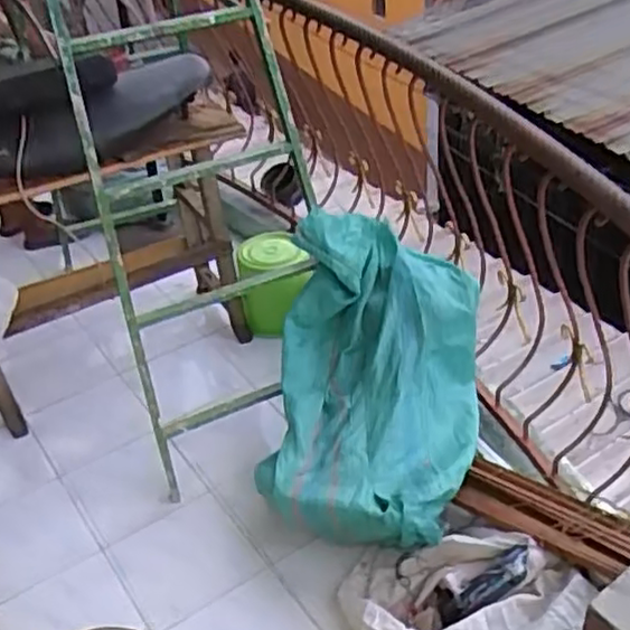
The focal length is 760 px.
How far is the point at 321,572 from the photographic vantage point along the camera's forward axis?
5.468 feet

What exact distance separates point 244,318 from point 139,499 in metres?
0.615

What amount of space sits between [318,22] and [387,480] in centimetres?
117.7

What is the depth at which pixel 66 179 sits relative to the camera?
5.825ft

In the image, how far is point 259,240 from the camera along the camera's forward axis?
7.800ft

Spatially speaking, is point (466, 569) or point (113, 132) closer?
point (466, 569)

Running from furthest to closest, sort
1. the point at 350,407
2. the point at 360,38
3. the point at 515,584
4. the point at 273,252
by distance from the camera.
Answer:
the point at 273,252, the point at 360,38, the point at 350,407, the point at 515,584

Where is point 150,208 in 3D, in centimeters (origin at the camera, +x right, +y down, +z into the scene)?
(-54.7, -35.1, 264.8)

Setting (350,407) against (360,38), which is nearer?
(350,407)

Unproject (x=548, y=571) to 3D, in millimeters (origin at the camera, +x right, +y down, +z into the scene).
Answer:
(451, 493, 1409)

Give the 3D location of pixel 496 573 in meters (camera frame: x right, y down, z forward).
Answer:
(0.352, 0.502, 1.428)

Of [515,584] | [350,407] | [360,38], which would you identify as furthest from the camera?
[360,38]

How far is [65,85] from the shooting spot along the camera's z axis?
159.8 cm

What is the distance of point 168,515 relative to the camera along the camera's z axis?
1870 mm

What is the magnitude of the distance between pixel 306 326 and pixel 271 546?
0.534 m

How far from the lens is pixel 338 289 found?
1830 millimetres

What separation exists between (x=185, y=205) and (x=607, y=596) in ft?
6.397

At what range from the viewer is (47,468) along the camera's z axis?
6.777ft

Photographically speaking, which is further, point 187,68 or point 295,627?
point 187,68

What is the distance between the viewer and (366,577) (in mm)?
1607

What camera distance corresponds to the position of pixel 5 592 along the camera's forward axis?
1.808 m

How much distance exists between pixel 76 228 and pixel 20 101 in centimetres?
92.0

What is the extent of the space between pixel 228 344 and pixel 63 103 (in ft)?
2.995
